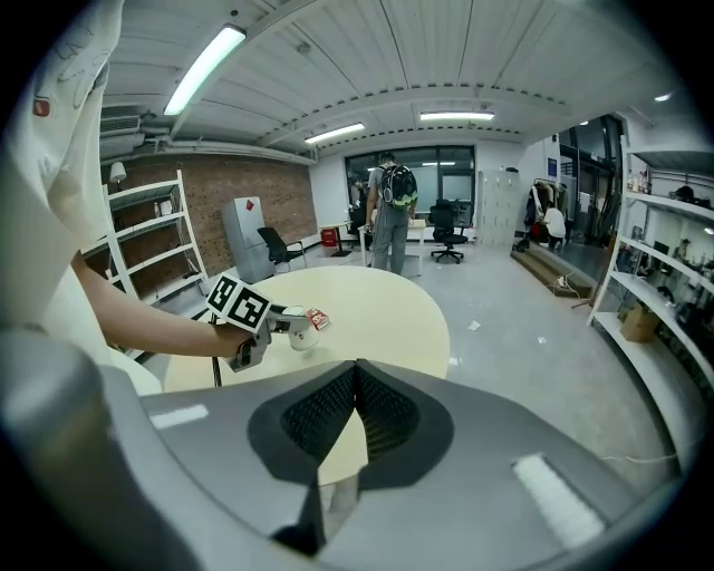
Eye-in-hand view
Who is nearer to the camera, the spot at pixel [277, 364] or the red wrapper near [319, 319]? spot at pixel [277, 364]
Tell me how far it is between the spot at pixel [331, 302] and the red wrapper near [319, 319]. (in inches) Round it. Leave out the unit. 5
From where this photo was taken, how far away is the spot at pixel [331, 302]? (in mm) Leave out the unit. 631
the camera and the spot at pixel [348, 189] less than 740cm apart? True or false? true
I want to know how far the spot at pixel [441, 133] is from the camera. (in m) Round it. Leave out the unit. 3.08
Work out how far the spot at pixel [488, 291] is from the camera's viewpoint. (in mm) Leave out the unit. 1872
